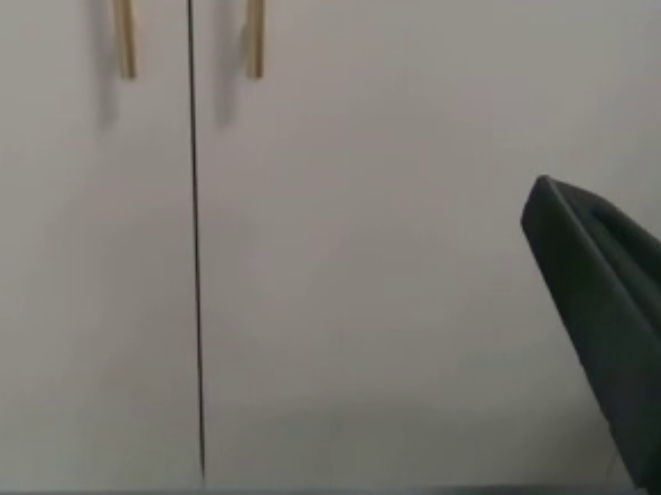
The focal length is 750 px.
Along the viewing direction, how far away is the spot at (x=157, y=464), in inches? Somewhere near 28.0 inches.
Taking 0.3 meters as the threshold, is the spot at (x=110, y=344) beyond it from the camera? yes
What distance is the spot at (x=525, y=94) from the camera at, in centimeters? Looks like 53.7 centimeters.
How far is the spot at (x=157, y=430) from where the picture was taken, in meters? I'd estimate 0.683 meters.
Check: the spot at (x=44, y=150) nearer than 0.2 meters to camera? no
